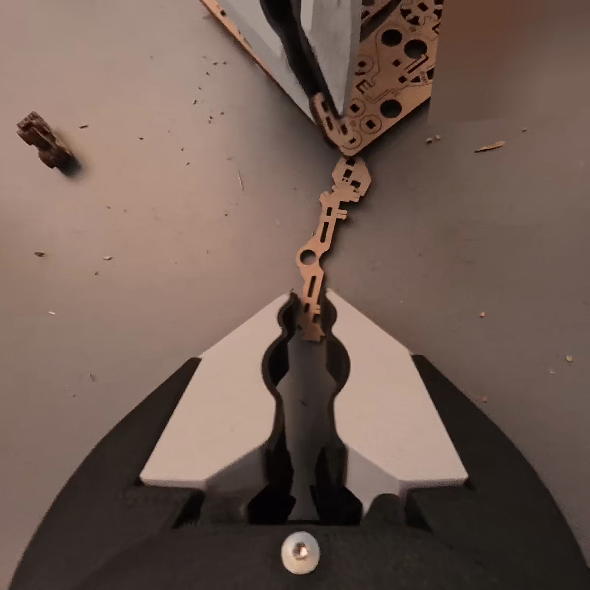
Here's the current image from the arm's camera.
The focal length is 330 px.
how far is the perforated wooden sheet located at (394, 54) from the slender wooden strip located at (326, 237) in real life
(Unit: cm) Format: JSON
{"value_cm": 10.1}

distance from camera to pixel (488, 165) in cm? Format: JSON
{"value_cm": 15.8}

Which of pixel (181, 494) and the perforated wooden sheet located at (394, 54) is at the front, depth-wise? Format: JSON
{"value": "pixel (181, 494)"}

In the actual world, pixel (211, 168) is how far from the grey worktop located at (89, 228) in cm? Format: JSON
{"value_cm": 7.2}

